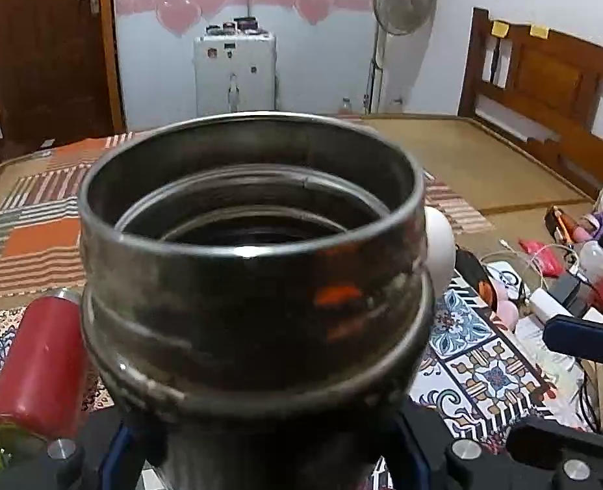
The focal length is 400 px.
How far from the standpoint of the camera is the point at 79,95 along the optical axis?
2.22 metres

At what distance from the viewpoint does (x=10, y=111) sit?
2.07m

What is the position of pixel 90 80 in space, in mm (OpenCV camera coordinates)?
(-1348, -1103, 2197)

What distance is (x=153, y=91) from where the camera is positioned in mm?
1893

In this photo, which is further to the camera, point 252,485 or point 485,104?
point 485,104

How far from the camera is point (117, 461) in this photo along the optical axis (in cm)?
6.8

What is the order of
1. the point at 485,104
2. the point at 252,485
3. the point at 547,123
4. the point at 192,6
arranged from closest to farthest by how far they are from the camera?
the point at 252,485 < the point at 547,123 < the point at 485,104 < the point at 192,6

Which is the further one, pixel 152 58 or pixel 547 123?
pixel 152 58

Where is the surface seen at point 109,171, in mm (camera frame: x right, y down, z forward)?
(-36, -14, 68)

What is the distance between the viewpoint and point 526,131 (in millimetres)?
1347

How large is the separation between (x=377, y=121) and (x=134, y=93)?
4.155 feet

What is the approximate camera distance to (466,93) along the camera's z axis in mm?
1591

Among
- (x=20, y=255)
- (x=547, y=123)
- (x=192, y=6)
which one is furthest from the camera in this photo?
(x=192, y=6)

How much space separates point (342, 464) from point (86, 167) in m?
1.14

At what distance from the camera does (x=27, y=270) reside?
0.63 meters

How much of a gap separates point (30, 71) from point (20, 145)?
543 mm

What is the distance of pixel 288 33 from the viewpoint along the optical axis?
1954 mm

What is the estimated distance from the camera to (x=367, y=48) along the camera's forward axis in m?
2.13

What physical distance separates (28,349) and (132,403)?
0.687 ft

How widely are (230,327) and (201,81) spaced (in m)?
1.81

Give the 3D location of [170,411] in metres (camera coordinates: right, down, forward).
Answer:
(-0.018, 0.023, 0.051)

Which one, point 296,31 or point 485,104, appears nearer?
point 485,104

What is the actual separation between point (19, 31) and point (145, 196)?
9.226 feet
